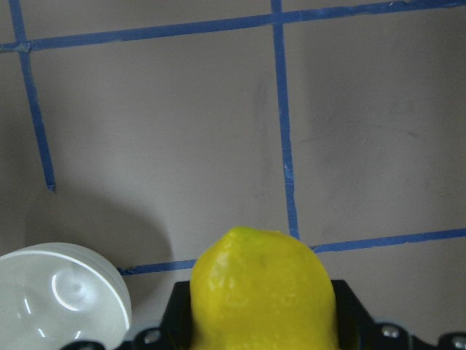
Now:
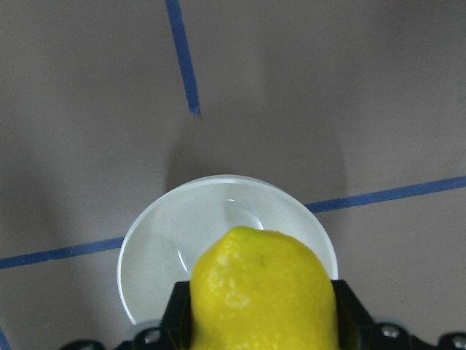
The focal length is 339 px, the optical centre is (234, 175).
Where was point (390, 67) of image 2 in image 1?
[199, 168]
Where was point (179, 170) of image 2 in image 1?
[38, 231]
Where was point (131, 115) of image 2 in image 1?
[1, 187]
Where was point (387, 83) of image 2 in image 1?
[198, 179]
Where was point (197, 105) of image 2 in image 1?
[53, 184]
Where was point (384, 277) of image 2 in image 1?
hidden
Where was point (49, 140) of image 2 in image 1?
out of view
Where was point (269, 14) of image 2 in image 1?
[108, 124]
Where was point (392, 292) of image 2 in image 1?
hidden
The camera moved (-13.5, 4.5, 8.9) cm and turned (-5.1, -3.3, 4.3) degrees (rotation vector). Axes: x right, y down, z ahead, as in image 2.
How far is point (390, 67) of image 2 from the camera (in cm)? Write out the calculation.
In image 1: (199, 168)
Lens distortion: small
Corrected for the turn = (199, 168) rotated by (5.1, 3.3, -4.3) degrees = (217, 140)
Shift in x = 217 − 390 = -173 px
Pixels from centre = 217 − 234 = -17 px
Depth = (focal length × move right − pixels from centre × move ahead) / shift = (339 × (-13.5) − (-17) × 8.9) / (-173) = (-4576.5 − (-151.3)) / (-173) = -4425.2 / (-173) = 25.6 cm
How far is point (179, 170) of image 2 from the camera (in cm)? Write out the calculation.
In image 1: (38, 231)
Lens distortion: small
Corrected for the turn = (38, 231) rotated by (5.1, 3.3, -4.3) degrees = (69, 212)
Shift in x = 69 − 179 = -110 px
Pixels from centre = 69 − 234 = -165 px
Depth = (focal length × move right − pixels from centre × move ahead) / shift = (339 × (-13.5) − (-165) × 8.9) / (-110) = (-4576.5 − (-1468.5)) / (-110) = -3108 / (-110) = 28.3 cm
